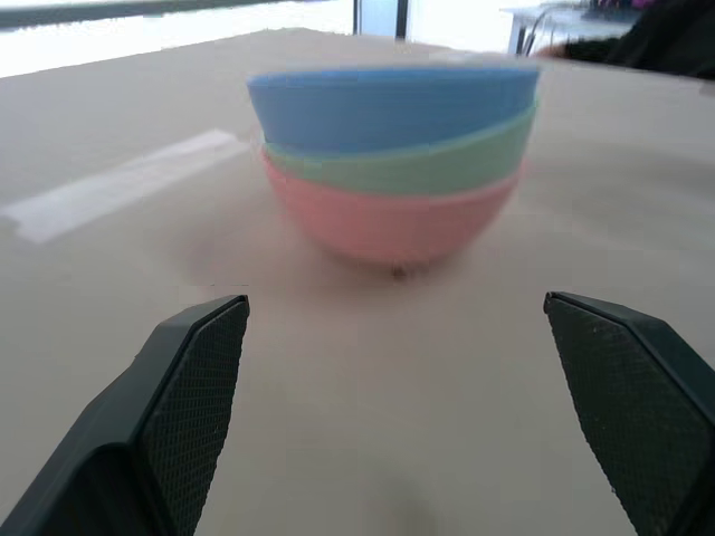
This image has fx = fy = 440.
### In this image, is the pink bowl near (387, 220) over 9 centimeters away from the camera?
yes

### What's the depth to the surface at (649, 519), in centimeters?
Its depth is about 6.7 centimeters.

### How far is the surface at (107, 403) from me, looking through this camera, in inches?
2.4 inches from the camera.

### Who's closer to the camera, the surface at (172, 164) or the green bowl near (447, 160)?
It's the green bowl near (447, 160).

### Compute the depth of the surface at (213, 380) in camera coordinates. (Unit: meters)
0.079 meters, roughly.

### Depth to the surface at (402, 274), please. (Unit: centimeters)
Its depth is about 23.8 centimeters.

